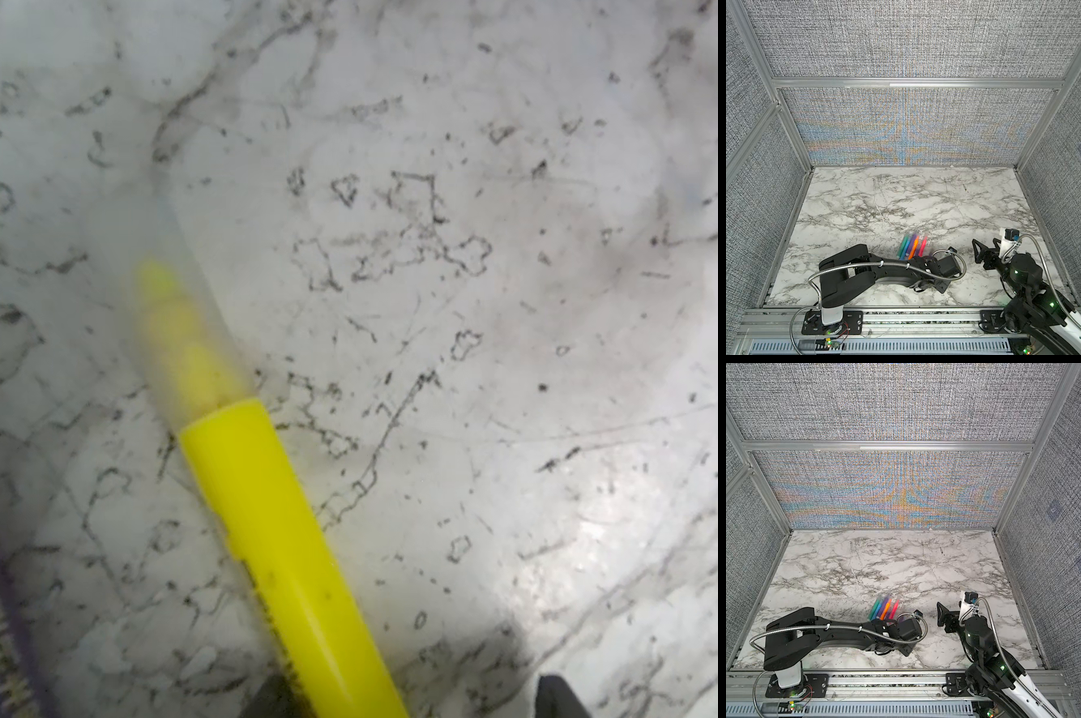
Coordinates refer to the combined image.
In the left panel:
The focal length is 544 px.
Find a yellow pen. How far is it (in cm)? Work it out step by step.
Position in the image: (312, 613)
Opposite edges: (236, 559), (316, 521)
Size in pixels = sqrt((316 - 236)^2 + (559 - 521)^2) = 89 px
Actual size ≈ 1.4 cm
Depth = focal length * actual size / size in pixels = 544 * 1.4 / 89 = 8.6 cm
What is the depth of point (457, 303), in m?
0.104
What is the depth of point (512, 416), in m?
0.104
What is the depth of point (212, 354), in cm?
9.8
